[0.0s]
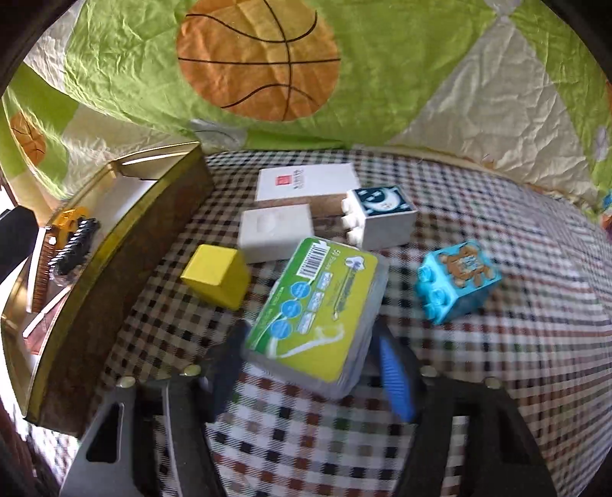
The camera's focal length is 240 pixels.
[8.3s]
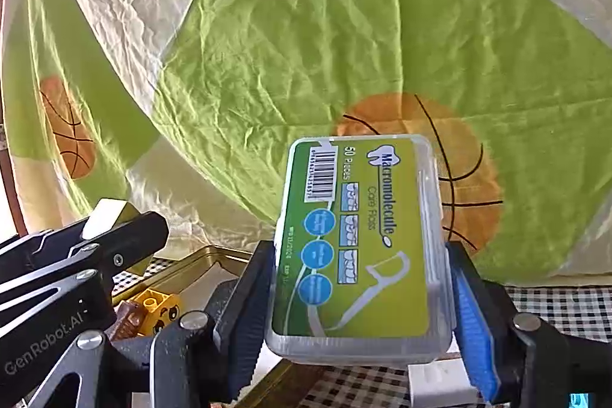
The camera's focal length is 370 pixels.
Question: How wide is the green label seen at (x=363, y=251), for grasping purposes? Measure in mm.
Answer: 42 mm

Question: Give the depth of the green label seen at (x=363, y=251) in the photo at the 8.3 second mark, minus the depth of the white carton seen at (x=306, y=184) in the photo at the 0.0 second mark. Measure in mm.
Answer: -63 mm

